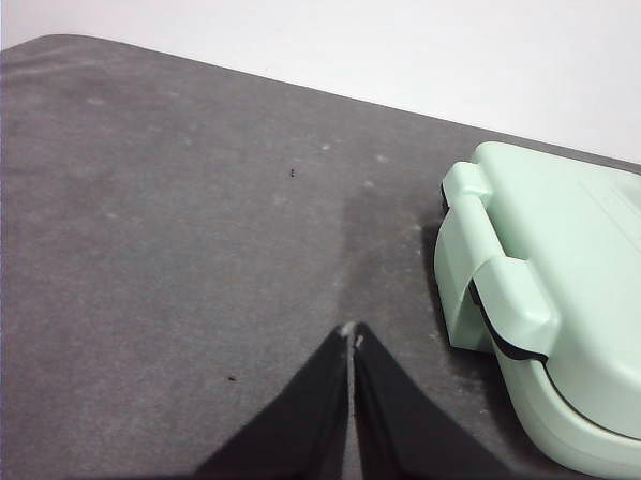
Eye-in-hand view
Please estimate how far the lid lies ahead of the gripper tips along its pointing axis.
12.1 cm
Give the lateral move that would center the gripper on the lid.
11.5 cm to the right
